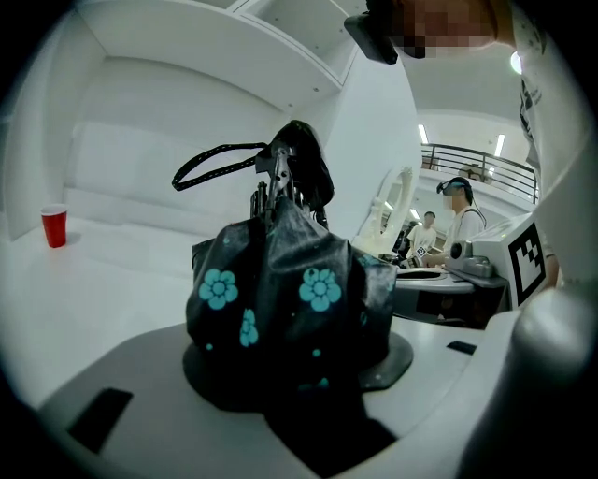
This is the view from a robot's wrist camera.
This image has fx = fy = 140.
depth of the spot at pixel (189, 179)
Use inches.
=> 14.5
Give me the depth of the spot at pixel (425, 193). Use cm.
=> 316.8
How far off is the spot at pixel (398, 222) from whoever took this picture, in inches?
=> 48.9
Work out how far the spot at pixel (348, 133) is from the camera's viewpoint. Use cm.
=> 58.5
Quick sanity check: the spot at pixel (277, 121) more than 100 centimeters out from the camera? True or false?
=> False.
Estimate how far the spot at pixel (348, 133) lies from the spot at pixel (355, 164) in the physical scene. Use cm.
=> 17.4
